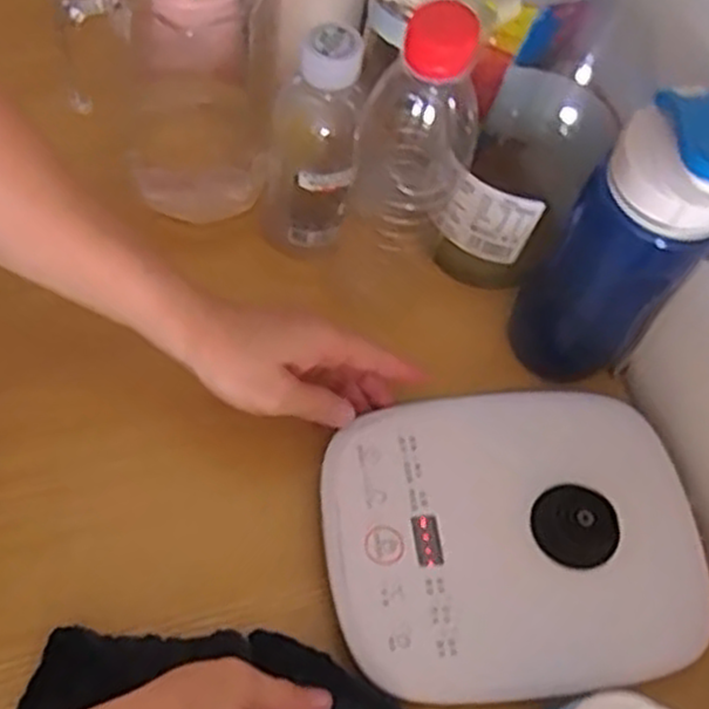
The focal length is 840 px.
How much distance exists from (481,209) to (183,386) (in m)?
0.206

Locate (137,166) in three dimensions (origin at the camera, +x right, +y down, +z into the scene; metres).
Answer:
(-0.149, -0.129, 0.568)

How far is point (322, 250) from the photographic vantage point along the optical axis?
57.2cm

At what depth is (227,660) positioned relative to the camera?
38.6 cm

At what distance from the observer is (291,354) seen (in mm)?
449

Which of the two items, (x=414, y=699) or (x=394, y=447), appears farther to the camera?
(x=394, y=447)

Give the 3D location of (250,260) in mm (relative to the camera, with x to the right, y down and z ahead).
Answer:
(-74, -66, 586)

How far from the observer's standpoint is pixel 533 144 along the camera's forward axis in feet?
1.864

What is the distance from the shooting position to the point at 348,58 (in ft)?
1.435

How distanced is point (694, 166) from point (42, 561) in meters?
0.385

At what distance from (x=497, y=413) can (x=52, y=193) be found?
0.926 ft

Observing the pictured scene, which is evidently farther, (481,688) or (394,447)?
(394,447)

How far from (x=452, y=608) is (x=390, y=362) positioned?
139mm

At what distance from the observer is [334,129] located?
0.482 meters

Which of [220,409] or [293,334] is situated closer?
[293,334]

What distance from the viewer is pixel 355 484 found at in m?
0.474

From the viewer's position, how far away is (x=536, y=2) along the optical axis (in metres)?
0.480

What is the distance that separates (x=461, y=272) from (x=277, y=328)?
0.179 metres

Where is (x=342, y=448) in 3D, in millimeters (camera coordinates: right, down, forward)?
(-7, 55, 486)

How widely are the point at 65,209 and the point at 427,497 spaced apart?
0.251 m

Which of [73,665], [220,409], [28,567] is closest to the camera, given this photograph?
[73,665]

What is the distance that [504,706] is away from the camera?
0.440 m

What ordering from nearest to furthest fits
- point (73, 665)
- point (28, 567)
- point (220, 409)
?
point (73, 665) < point (28, 567) < point (220, 409)
